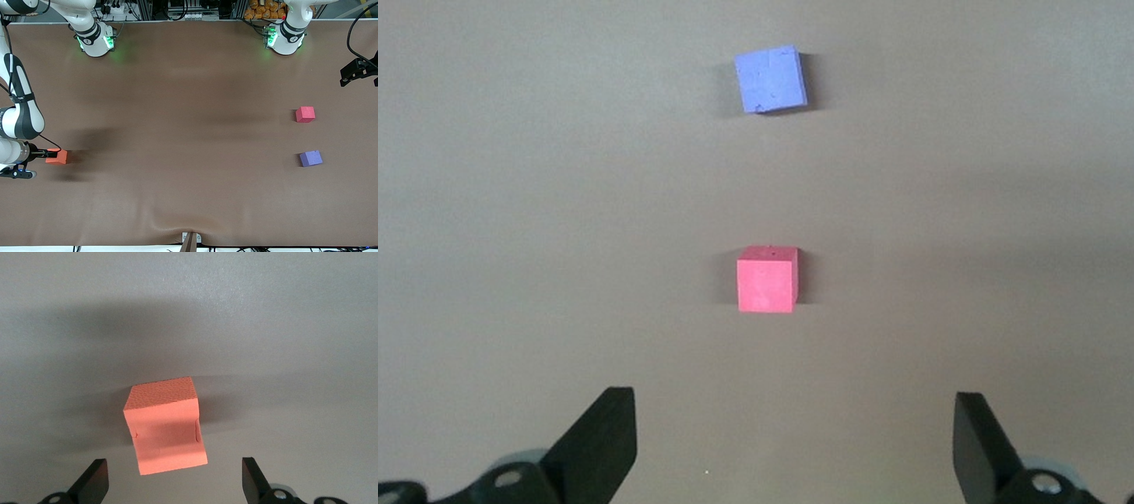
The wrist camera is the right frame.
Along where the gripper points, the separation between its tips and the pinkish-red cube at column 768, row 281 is 41.9 centimeters.
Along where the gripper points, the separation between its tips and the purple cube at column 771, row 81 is 39.6 centimeters.
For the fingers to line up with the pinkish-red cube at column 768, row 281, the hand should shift 5.6 centimeters left.
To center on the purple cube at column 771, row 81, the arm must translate left.
